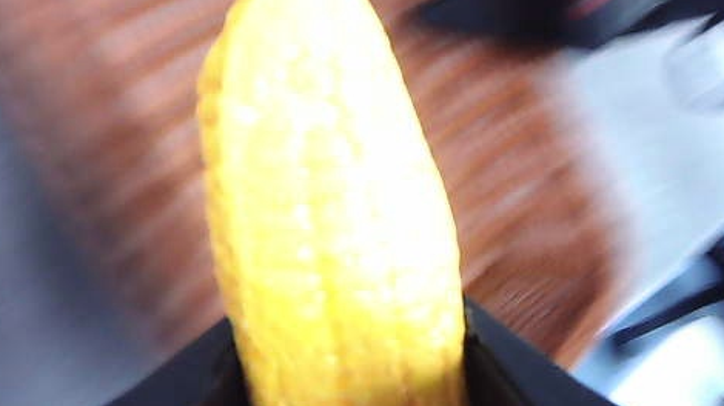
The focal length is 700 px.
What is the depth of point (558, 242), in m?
0.365
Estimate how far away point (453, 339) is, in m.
0.118
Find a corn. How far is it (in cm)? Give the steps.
Position in the image: (330, 257)
Endpoints: (216, 277), (457, 241)
Apparent size = sqrt((457 - 216)**2 + (277 - 241)**2) = 244 px
Physical size ~ 4.1 cm
Depth = focal length * physical size / apparent size = 700 * 4.1 / 244 = 11.8 cm
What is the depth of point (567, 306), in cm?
35.2
